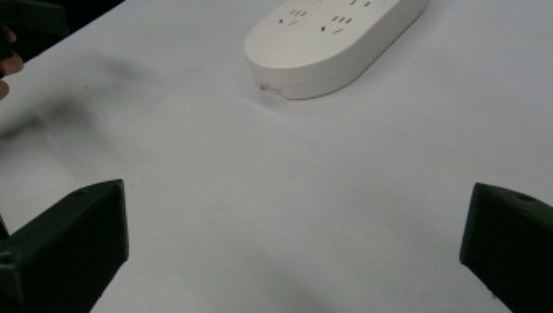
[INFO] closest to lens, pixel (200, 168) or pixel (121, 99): pixel (200, 168)
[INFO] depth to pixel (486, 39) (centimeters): 25.6
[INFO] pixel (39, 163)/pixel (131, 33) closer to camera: pixel (39, 163)
